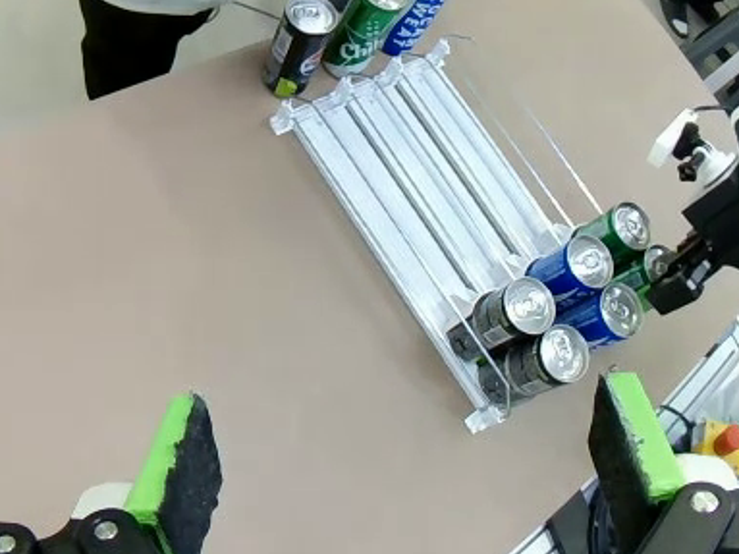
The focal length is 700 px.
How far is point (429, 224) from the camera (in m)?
0.730
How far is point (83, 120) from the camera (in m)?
0.650
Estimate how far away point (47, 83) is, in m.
1.601
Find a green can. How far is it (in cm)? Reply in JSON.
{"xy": [624, 226], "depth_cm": 64.3}
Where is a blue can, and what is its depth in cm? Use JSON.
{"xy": [575, 273], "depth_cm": 59.7}
